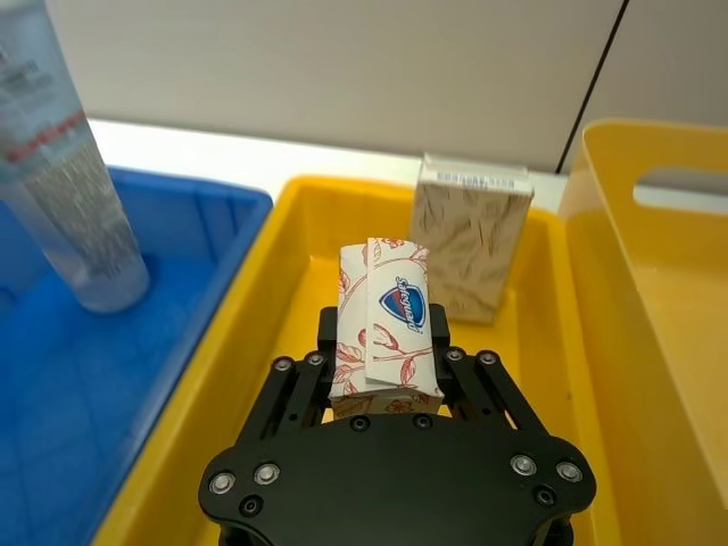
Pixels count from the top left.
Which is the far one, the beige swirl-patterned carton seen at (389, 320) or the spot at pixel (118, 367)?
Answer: the spot at pixel (118, 367)
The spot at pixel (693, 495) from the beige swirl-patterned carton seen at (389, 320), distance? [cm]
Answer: 10.6 centimeters
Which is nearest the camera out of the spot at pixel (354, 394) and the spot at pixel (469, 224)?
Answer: the spot at pixel (354, 394)
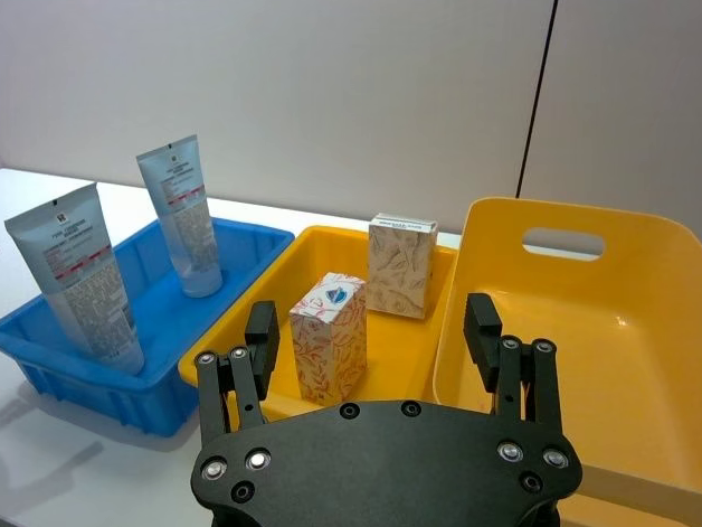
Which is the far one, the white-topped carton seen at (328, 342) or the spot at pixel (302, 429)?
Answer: the white-topped carton seen at (328, 342)
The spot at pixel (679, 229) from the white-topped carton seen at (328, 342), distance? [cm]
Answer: 34.7 centimeters
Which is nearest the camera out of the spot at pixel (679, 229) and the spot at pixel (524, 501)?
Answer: the spot at pixel (524, 501)
